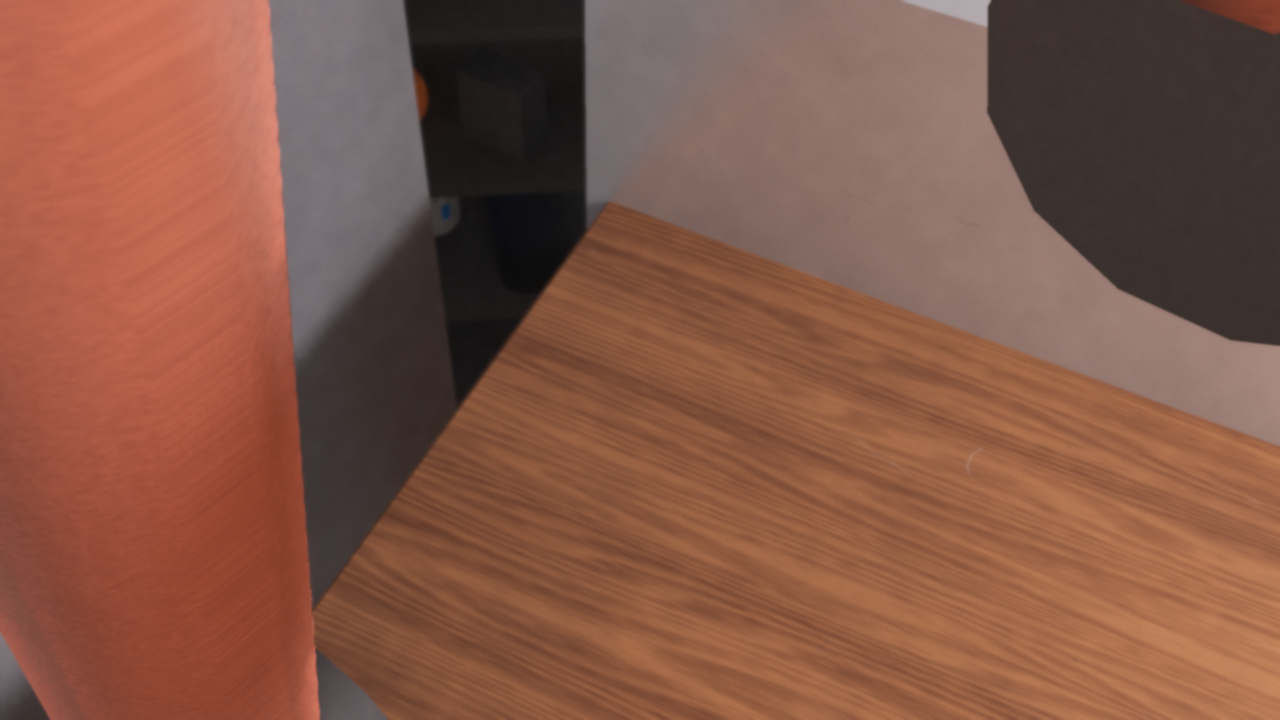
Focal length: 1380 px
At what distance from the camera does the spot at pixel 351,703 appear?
33.4 cm
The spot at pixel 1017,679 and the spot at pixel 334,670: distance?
24.7 cm
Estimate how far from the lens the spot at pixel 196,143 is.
12.1 cm
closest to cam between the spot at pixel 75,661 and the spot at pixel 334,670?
the spot at pixel 75,661
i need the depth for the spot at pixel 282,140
56.3 cm
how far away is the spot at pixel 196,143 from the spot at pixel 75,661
10.6 cm
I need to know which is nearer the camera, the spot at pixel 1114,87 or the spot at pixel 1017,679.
the spot at pixel 1114,87
